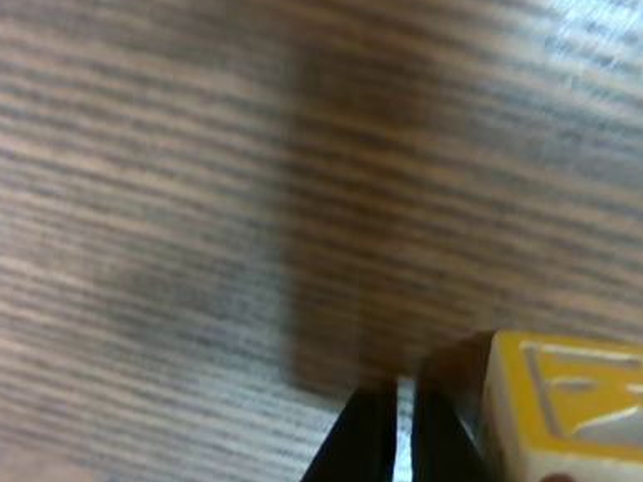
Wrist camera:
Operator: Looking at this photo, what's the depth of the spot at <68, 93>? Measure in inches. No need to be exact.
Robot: Approximately 3 inches.
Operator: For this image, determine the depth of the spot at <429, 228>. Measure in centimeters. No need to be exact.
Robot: 8 centimeters.
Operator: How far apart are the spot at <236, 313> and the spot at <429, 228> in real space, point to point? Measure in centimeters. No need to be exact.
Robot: It comes to 4 centimeters.
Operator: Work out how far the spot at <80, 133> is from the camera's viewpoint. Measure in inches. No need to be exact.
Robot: It's 4 inches away.
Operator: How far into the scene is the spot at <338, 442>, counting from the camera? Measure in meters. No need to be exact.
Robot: I'd estimate 0.08 meters.
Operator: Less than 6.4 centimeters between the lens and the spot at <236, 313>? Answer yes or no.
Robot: no
